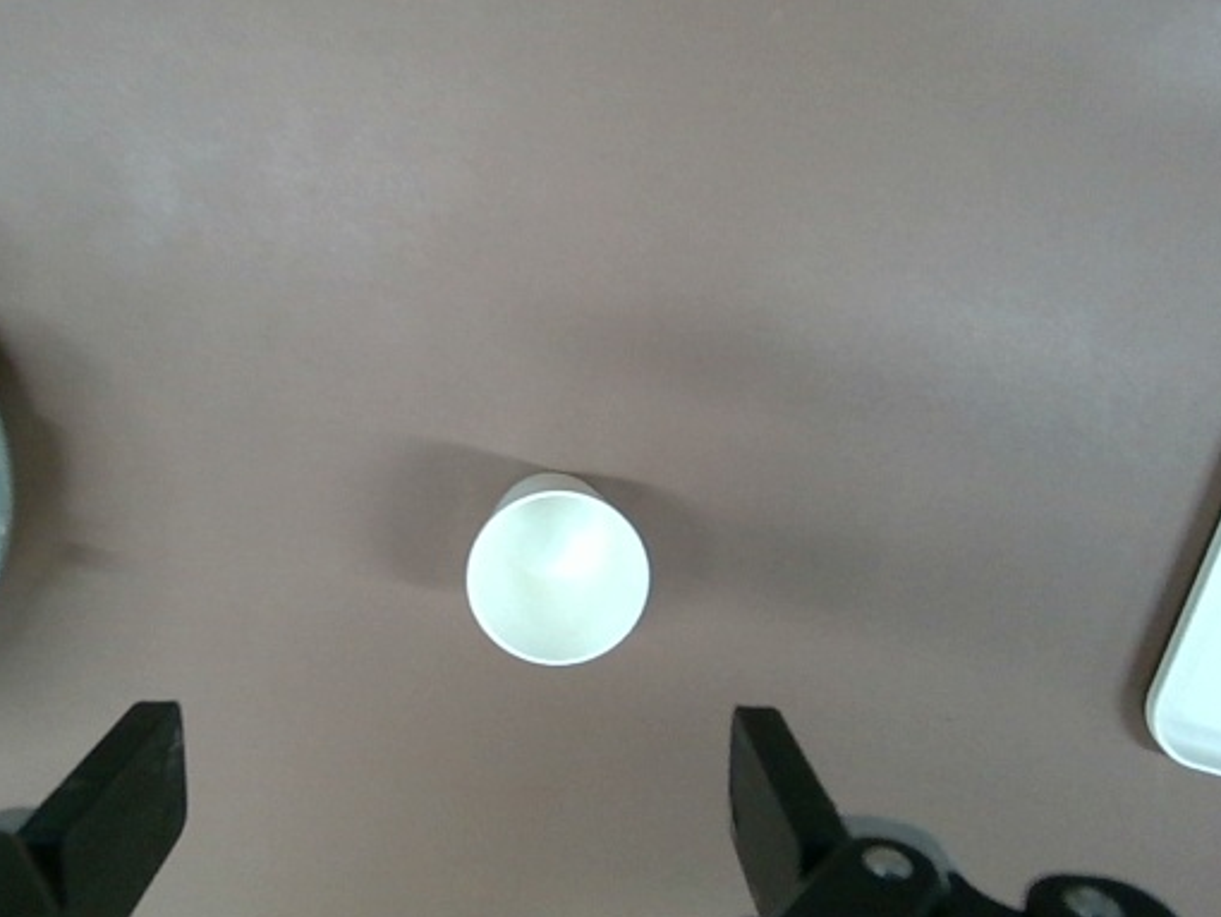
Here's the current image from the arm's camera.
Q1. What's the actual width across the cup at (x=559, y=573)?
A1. 7.7 cm

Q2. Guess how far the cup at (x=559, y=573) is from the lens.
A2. 41.1 cm

